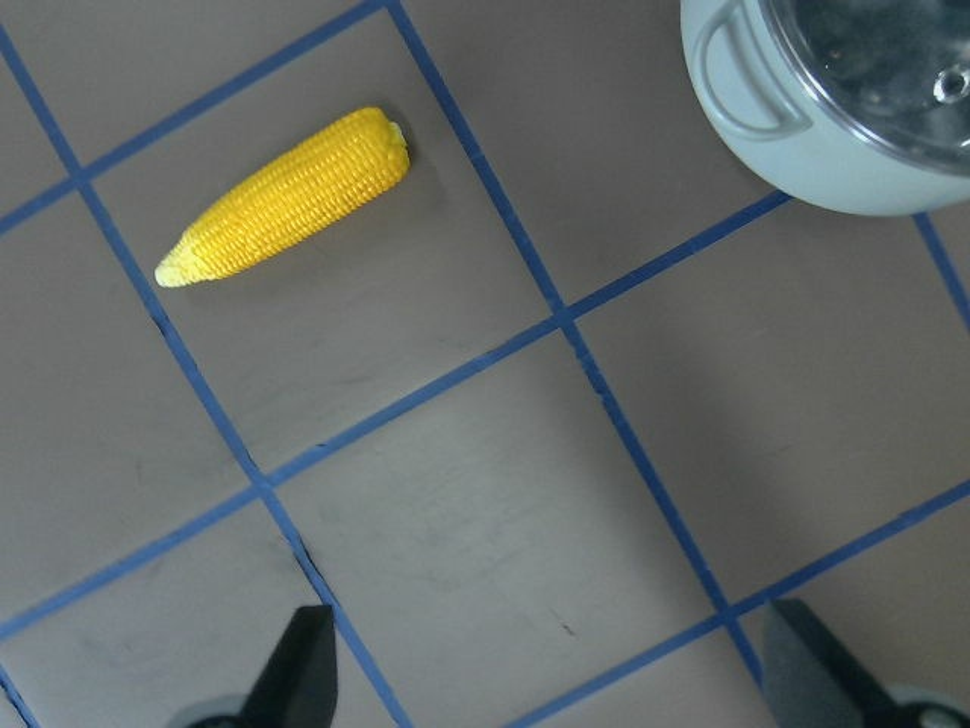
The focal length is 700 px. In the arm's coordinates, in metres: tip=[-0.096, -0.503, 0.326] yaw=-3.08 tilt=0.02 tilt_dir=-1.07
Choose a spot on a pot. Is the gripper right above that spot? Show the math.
Pot: at (840, 97)
Going straight down, the gripper lands at: (511, 407)
Gap right in the picture ≈ 0.157 m
Gap up in the picture ≈ 0.169 m
Picture right, in the arm's axes = (cos(yaw), sin(yaw)) = (cos(-3.08), sin(-3.08)) = (-0.998, -0.062)
Picture up, in the arm's axes = (-sin(yaw), cos(yaw)) = (0.062, -0.998)
Move = gap right × picture right + gap up × picture up = 0.157 × (-0.998, -0.062) + 0.169 × (0.062, -0.998) = (-0.146, -0.178) m
Target = tip + move = (-0.096, -0.503) + (-0.146, -0.178) = (-0.242, -0.681) m
Distance to move = √((-0.146)² + (-0.178)²) = 0.230 m
Lined up (within 0.02 m)? 0.230 ≥ 0.02, so no
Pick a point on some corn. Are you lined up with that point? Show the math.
Corn: at (352, 160)
Going straight down, the gripper lands at: (511, 407)
Gap right in the picture ≈ -0.096 m
Gap up in the picture ≈ 0.160 m
Picture right, in the arm's axes = (cos(yaw), sin(yaw)) = (cos(-3.08), sin(-3.08)) = (-0.998, -0.062)
Picture up, in the arm's axes = (-sin(yaw), cos(yaw)) = (0.062, -0.998)
Move = gap right × picture right + gap up × picture up = -0.096 × (-0.998, -0.062) + 0.160 × (0.062, -0.998) = (0.106, -0.154) m
Target = tip + move = (-0.096, -0.503) + (0.106, -0.154) = (0.010, -0.657) m
Distance to move = √(0.106² + (-0.154)²) = 0.187 m
Lined up (within 0.02 m)? 0.187 ≥ 0.02, so no
